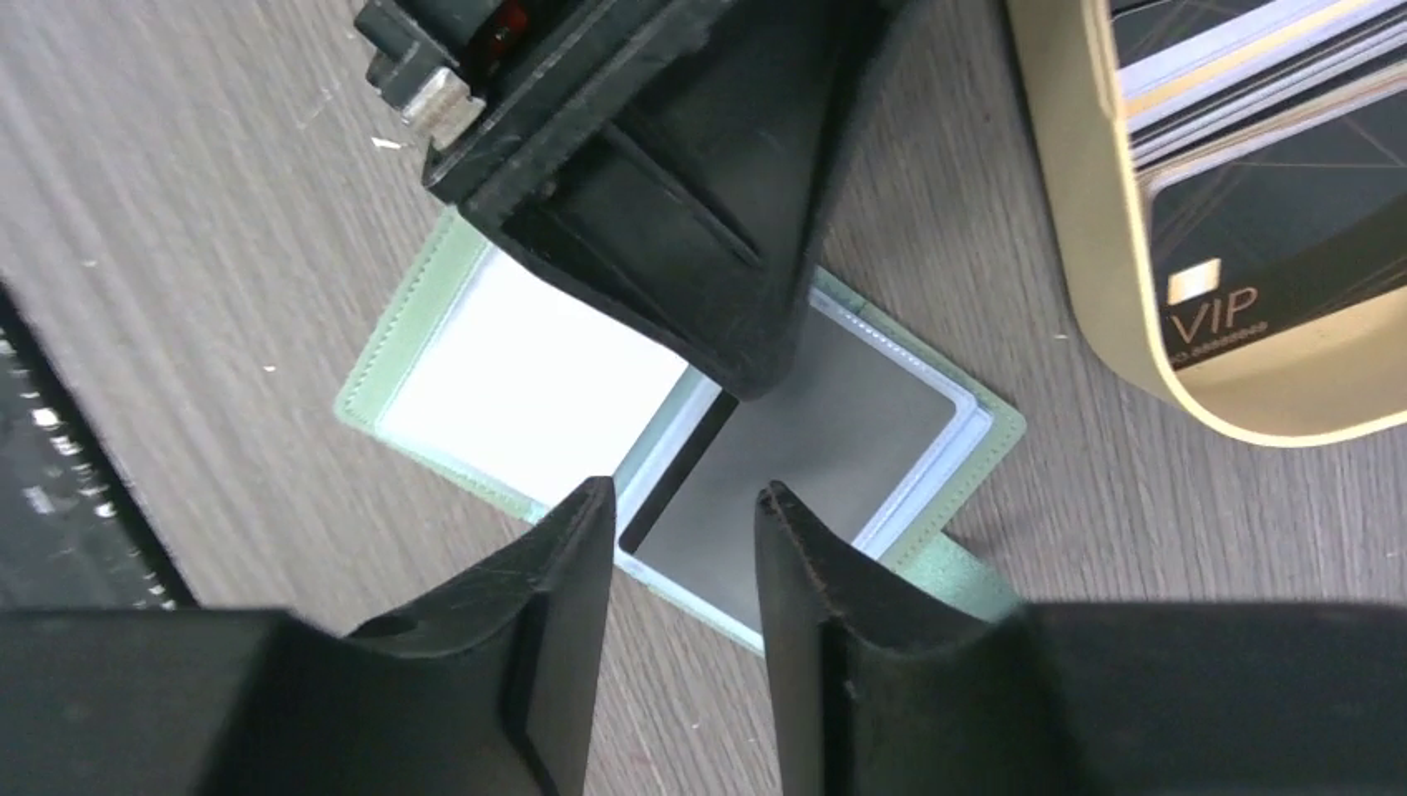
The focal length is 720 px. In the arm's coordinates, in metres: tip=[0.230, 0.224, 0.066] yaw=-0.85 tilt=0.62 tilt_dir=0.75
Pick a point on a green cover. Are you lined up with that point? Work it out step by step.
Green cover: at (925, 556)
Spot straight below the gripper: (686, 432)
Gap right in the image ≈ 0.070 m
Gap up in the image ≈ -0.040 m
Image right, in the arm's axes = (cos(yaw), sin(yaw)) = (cos(-0.85), sin(-0.85)) = (0.660, -0.751)
Image up, in the arm's axes = (-sin(yaw), cos(yaw)) = (0.751, 0.660)
Move = gap right × image right + gap up × image up = 0.070 × (0.660, -0.751) + (-0.040) × (0.751, 0.660) = (0.016, -0.079) m
New position = tip + move = (0.230, 0.224) + (0.016, -0.079) = (0.246, 0.145) m
Length of the move = √(0.016² + (-0.079)²) = 0.081 m
Lined up (within 0.02 m)? 0.081 ≥ 0.02, so no
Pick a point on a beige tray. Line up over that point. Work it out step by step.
Beige tray: at (1301, 390)
Spot straight below the gripper: (686, 432)
Gap right in the image ≈ 0.143 m
Gap up in the image ≈ 0.018 m
Image right, in the arm's axes = (cos(yaw), sin(yaw)) = (cos(-0.85), sin(-0.85)) = (0.660, -0.751)
Image up, in the arm's axes = (-sin(yaw), cos(yaw)) = (0.751, 0.660)
Move = gap right × image right + gap up × image up = 0.143 × (0.660, -0.751) + 0.018 × (0.751, 0.660) = (0.108, -0.096) m
New position = tip + move = (0.230, 0.224) + (0.108, -0.096) = (0.338, 0.128) m
Length of the move = √(0.108² + (-0.096)²) = 0.144 m
Lined up to begin with (within 0.02 m)? 0.144 ≥ 0.02, so no
